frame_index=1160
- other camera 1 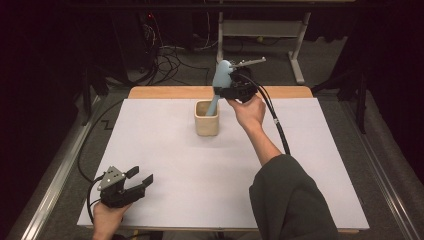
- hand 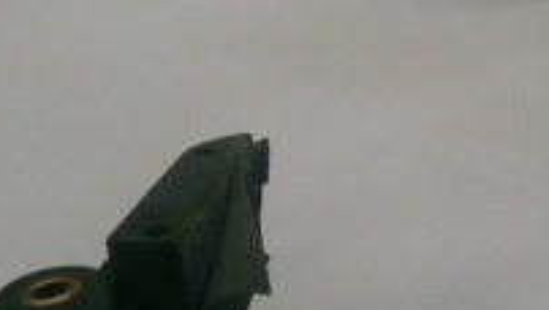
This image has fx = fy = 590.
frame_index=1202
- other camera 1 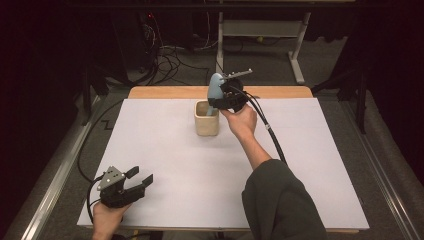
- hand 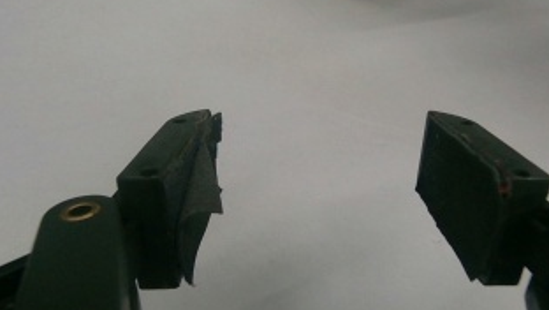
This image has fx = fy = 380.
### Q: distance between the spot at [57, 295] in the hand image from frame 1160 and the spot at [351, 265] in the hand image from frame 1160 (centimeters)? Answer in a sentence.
Taking depth into account, the spot at [57, 295] in the hand image from frame 1160 and the spot at [351, 265] in the hand image from frame 1160 are 9.2 centimeters apart.

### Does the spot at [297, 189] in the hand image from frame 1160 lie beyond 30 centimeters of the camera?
nope

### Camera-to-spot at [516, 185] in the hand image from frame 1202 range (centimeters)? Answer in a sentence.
The range from the camera to the spot at [516, 185] in the hand image from frame 1202 is 7.1 centimeters.

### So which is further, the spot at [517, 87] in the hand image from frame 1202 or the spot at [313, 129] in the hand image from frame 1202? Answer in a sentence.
Of the pair the spot at [517, 87] in the hand image from frame 1202 and the spot at [313, 129] in the hand image from frame 1202, the one farther out is the spot at [517, 87] in the hand image from frame 1202.

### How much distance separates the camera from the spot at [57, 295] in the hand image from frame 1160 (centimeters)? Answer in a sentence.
The spot at [57, 295] in the hand image from frame 1160 sits 7.9 centimeters from the camera.

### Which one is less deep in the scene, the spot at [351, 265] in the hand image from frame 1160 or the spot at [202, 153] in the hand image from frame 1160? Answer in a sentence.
In the depth comparison of the spot at [351, 265] in the hand image from frame 1160 and the spot at [202, 153] in the hand image from frame 1160, the closer one is the spot at [202, 153] in the hand image from frame 1160.

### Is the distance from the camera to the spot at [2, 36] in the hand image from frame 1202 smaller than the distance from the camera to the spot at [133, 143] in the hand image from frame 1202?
nope

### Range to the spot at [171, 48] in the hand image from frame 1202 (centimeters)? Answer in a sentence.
Measured from the camera, the spot at [171, 48] in the hand image from frame 1202 is 22.3 centimeters away.

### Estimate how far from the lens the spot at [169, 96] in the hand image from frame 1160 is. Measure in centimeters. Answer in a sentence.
Relative to the camera, the spot at [169, 96] in the hand image from frame 1160 sits at a depth of 20.9 centimeters.

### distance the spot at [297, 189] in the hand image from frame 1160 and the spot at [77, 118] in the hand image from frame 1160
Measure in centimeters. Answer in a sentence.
The straight-line distance between the spot at [297, 189] in the hand image from frame 1160 and the spot at [77, 118] in the hand image from frame 1160 is 7.3 centimeters.

